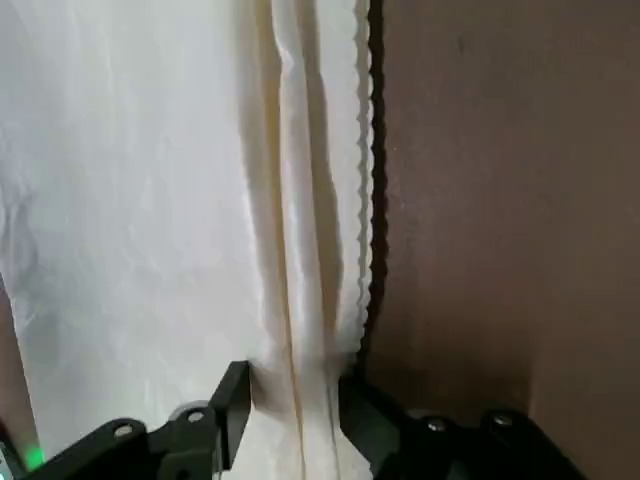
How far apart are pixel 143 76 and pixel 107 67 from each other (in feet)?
0.098

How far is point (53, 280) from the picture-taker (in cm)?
29.7

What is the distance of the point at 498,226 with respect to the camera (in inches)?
3.92

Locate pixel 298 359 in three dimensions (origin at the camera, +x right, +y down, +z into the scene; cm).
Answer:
(-0.9, 4.5, 14.6)

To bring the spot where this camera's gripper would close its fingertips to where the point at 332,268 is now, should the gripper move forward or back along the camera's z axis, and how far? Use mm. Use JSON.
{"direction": "back", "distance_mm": 23}

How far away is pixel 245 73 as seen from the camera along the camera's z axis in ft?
0.432

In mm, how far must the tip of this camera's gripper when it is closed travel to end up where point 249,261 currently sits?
51

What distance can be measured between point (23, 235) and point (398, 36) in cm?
33.5

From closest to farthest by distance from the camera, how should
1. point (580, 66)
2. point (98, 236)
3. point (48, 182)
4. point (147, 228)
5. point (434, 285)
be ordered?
point (580, 66) < point (434, 285) < point (147, 228) < point (98, 236) < point (48, 182)

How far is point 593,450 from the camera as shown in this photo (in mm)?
99

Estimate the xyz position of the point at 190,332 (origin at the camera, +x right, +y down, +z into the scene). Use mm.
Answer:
(-68, 47, 200)

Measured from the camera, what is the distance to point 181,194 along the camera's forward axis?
176 millimetres

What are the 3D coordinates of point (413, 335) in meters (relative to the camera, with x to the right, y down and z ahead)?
(0.029, 0.030, 0.122)

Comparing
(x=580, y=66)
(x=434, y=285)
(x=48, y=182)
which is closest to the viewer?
(x=580, y=66)

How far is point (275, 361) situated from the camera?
154mm

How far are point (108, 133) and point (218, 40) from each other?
0.099 meters

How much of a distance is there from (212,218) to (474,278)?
0.359 ft

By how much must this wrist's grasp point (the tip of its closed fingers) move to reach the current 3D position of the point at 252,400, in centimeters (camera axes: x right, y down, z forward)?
(-2.2, 1.6, 1.6)

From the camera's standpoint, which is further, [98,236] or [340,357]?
[98,236]

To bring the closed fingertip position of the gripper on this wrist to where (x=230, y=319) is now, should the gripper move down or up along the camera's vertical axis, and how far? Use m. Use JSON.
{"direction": "up", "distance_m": 0.019}

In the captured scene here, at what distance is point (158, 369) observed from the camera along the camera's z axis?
231mm

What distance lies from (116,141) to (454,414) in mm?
196

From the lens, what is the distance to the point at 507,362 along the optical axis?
106mm

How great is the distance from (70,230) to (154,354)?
106 millimetres

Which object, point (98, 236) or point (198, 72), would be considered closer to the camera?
point (198, 72)

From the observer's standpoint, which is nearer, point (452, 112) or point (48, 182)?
point (452, 112)

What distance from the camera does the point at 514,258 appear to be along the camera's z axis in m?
0.099
